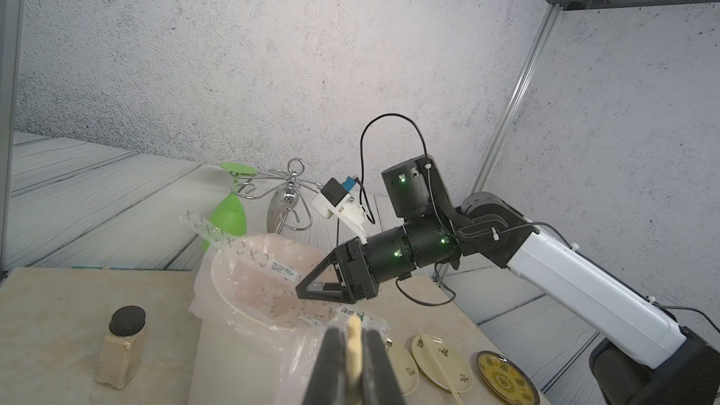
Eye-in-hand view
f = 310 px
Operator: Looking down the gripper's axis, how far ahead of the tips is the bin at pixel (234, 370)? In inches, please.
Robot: About 6.1 in, forward only.
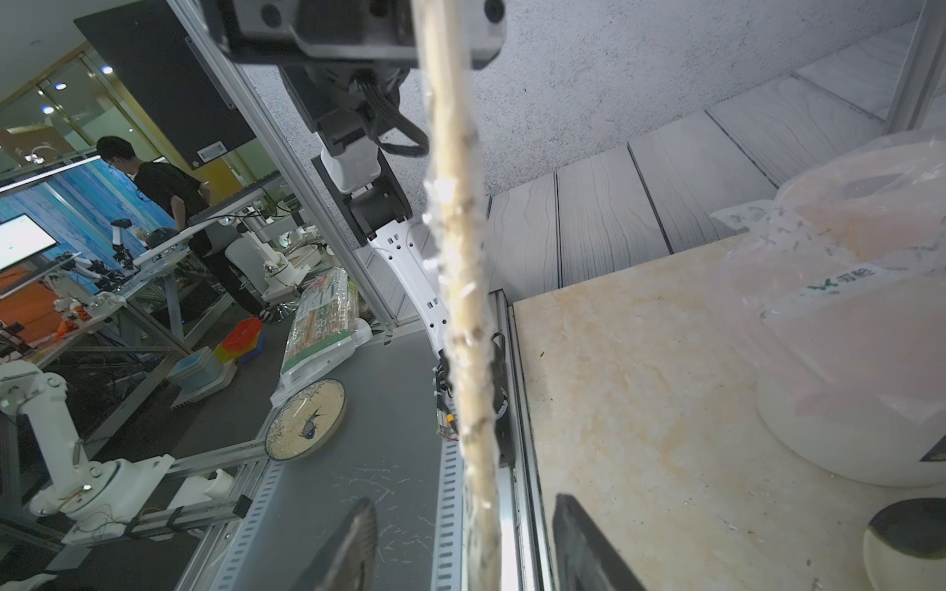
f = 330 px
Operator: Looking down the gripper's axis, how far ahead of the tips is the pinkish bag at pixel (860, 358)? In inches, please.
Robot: About 5.2 in, forward only.
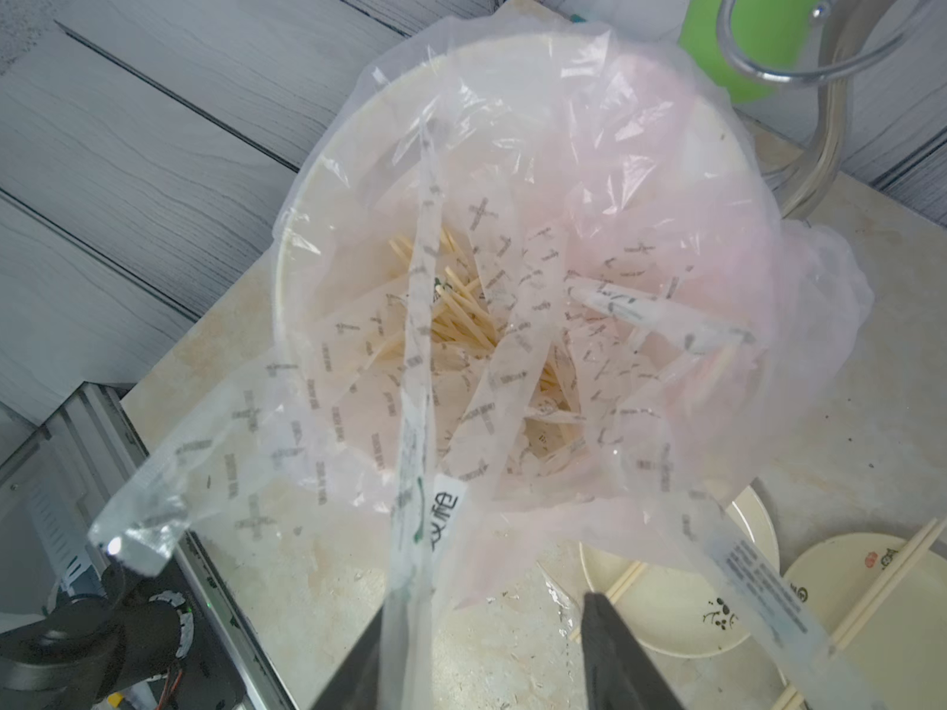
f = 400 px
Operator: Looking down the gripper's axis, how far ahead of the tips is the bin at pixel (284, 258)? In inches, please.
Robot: About 4.0 in, forward only.
